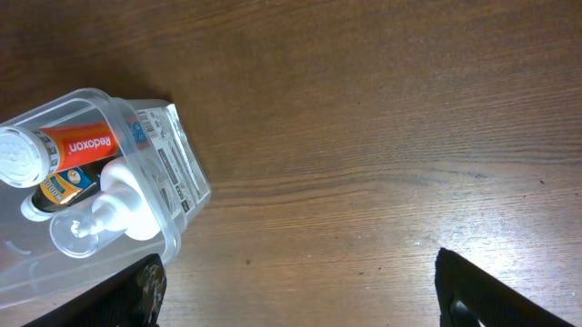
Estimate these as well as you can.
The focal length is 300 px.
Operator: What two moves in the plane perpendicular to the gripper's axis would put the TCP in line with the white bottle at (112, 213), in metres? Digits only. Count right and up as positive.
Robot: -0.110, -0.034
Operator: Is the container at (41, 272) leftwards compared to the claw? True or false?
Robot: True.
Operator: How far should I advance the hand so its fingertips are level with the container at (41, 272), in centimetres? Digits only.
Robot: 20.6
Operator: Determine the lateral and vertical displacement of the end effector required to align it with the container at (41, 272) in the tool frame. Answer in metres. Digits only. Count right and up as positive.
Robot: -0.316, -0.212
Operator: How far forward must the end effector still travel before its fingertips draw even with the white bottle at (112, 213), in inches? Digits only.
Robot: 3.2
